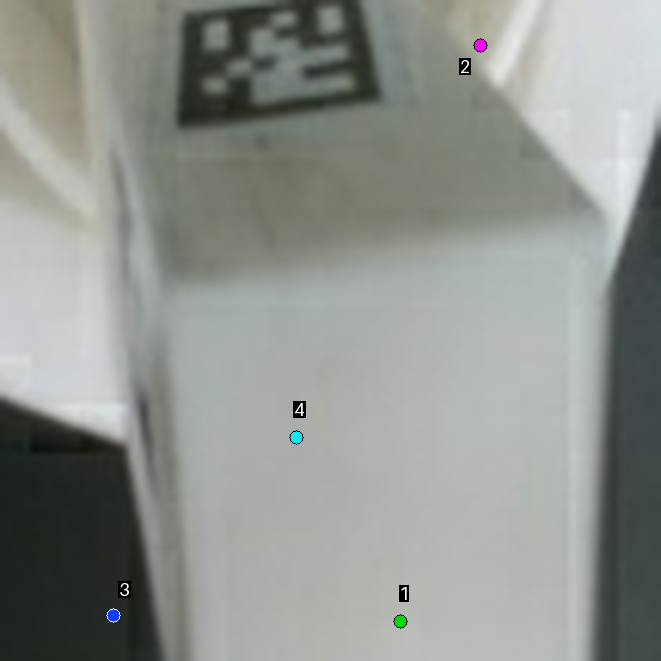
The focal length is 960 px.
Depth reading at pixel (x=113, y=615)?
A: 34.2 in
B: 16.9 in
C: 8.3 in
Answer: C
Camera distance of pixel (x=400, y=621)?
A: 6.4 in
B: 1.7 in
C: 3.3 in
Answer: C
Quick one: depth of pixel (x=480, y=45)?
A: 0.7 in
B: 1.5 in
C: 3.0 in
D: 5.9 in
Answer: D
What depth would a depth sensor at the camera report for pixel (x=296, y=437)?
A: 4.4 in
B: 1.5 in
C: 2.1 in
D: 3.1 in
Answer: D
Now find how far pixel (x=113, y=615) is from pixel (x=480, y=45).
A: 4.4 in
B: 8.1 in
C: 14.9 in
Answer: A
